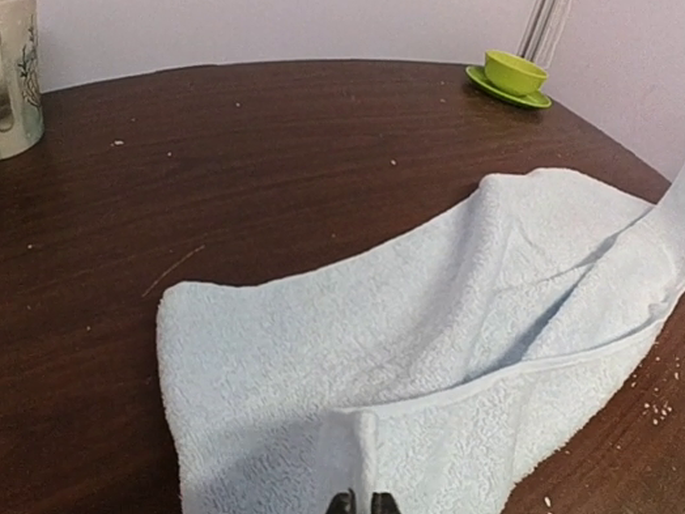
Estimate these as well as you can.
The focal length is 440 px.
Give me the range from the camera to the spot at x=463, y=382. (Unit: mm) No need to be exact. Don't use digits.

Two hundred nine millimetres.

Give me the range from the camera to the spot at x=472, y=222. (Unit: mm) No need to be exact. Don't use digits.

Three hundred twenty-four millimetres.

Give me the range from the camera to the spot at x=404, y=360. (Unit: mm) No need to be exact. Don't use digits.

Two hundred twenty-one millimetres.

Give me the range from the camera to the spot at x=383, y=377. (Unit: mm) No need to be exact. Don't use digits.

Two hundred thirteen millimetres.

